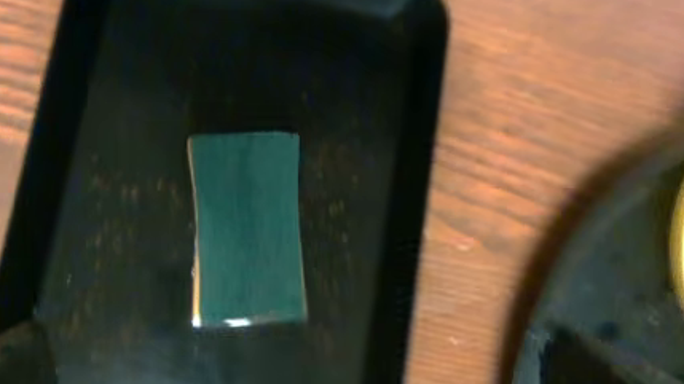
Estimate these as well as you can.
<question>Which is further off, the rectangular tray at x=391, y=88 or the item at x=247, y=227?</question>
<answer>the rectangular tray</answer>
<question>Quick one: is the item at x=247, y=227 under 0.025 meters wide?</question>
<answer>no</answer>
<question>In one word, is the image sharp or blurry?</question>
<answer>Blurry</answer>
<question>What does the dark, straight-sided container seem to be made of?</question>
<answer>It seems to be made of black plastic or coated metal.</answer>
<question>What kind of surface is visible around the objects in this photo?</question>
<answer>It is a brown surface with a wood-grain look.</answer>
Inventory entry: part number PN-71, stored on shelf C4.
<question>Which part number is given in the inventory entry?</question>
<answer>PN-71</answer>
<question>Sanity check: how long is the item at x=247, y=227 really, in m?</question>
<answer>roughly 0.091 meters</answer>
